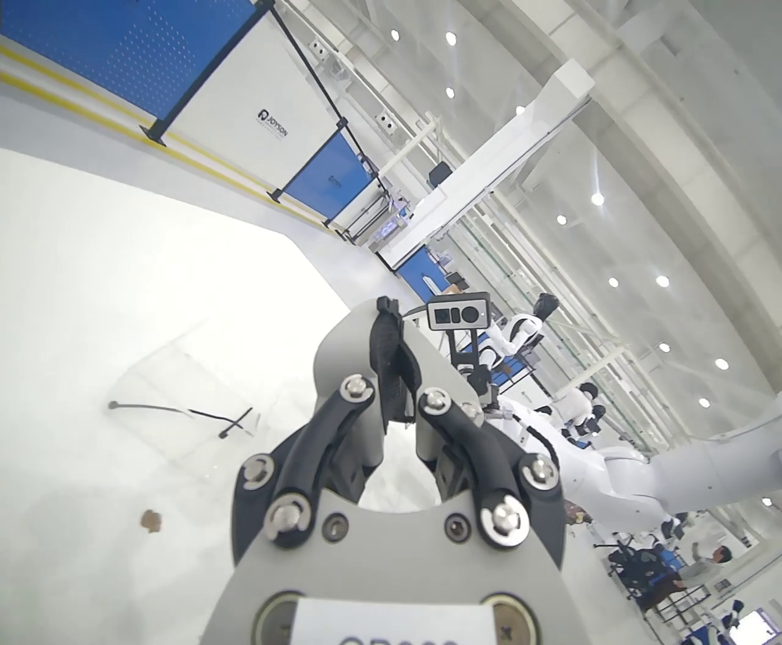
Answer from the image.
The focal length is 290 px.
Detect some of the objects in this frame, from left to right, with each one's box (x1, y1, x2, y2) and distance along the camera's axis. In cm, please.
- brown piece: [140, 509, 162, 533], 16.3 cm
- white partition panel: [172, 15, 337, 188], 225.1 cm
- blue partition panel: [284, 131, 373, 221], 361.0 cm

